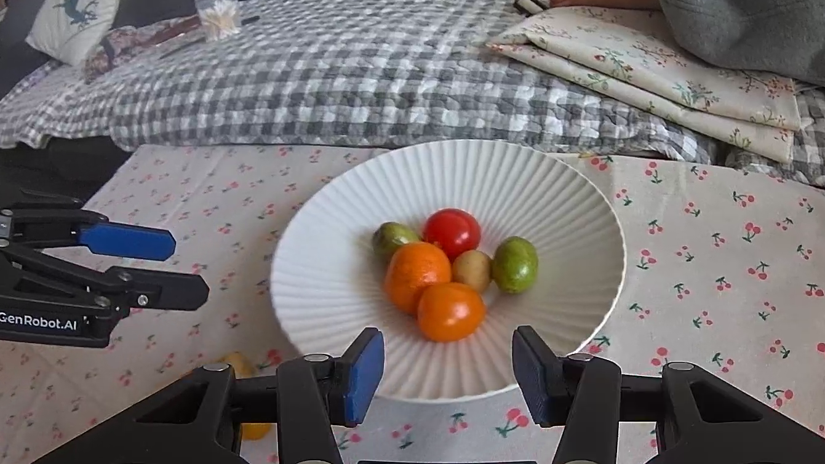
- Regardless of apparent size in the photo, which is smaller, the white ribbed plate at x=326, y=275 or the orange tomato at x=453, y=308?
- the orange tomato
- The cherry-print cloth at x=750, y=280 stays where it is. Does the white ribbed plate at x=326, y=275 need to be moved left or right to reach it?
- right
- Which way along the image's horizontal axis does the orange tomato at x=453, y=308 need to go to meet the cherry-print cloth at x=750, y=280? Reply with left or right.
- right
